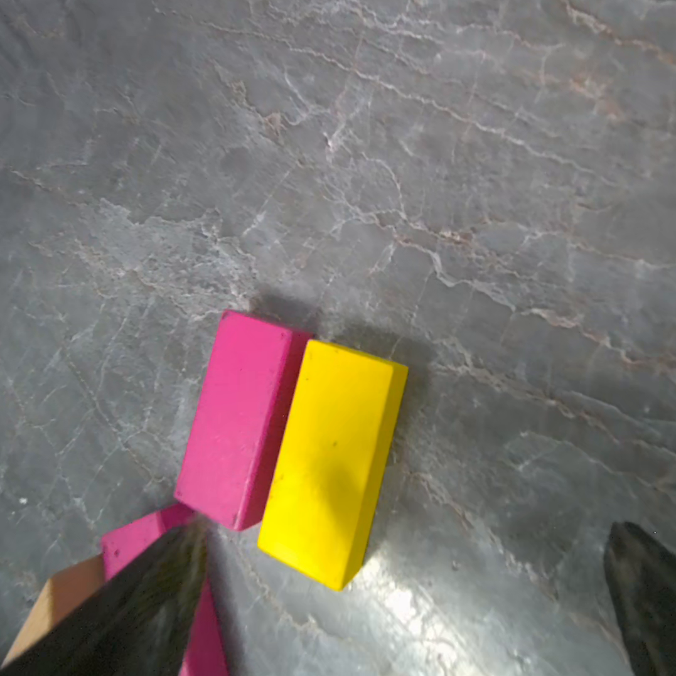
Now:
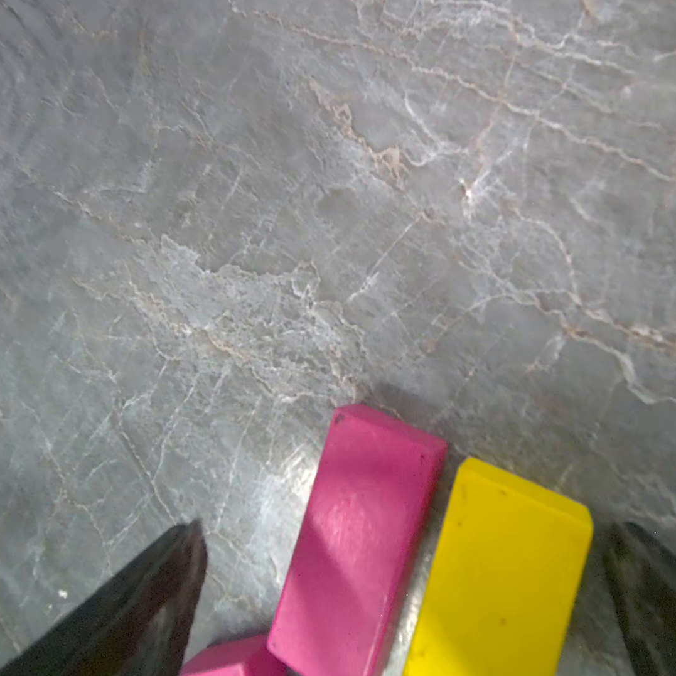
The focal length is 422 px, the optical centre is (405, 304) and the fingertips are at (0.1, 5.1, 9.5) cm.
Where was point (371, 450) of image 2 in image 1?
[246, 336]
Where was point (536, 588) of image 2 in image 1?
[357, 416]
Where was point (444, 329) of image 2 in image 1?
[312, 248]
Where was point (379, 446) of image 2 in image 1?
[252, 333]
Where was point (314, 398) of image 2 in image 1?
[218, 314]
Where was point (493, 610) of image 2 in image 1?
[328, 437]
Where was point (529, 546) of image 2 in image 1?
[353, 388]
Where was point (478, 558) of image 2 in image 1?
[319, 401]
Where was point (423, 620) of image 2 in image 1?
[283, 454]
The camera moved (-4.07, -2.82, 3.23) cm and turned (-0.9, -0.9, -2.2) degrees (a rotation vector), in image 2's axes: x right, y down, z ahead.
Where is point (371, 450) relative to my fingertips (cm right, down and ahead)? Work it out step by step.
Same point in image 1: (246, 336)
Lens distortion: small
Without the rotation = (246, 336) rotated by (0.9, 0.9, 2.2) degrees = (253, 323)
Shift in y = 323 - 450 = -127 px
Pixels from centre = 323 - 304 = 19 px
Depth = (focal length * move down - pixels from centre * move ahead) / shift = (422 * (-2.82) - 19 * 3.23) / (-127) = (-1190.04 - 61.37) / (-127) = -1251.41 / (-127) = 9.9 cm
Right of the camera: about -0.8 cm
Down from the camera: about 3.2 cm
Offset = (right, down, depth) - fingertips = (-0.8, 3.2, 9.9) - (0.1, 5.1, 9.5) = (-0.9, -1.9, 0.4) cm
If I closed now, would that point be between the fingertips? maybe
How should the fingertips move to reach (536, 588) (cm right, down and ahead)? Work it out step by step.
Same point in image 1: (357, 416)
Lens distortion: small
Without the rotation = (357, 416) rotated by (0.9, 0.9, 2.2) degrees = (360, 407)
Shift in y = 407 - 588 = -181 px
Pixels from centre = 407 - 304 = 103 px
Depth = (focal length * move down - pixels from centre * move ahead) / shift = (422 * (-2.82) - 103 * 3.23) / (-181) = (-1190.04 - 332.69) / (-181) = -1522.73 / (-181) = 8.4 cm
Right of the camera: about 2.6 cm
Down from the camera: about 5.3 cm
Offset = (right, down, depth) - fingertips = (2.6, 5.3, 8.4) - (0.1, 5.1, 9.5) = (2.5, 0.2, -1.1) cm
If I closed now, would that point be between the fingertips? maybe
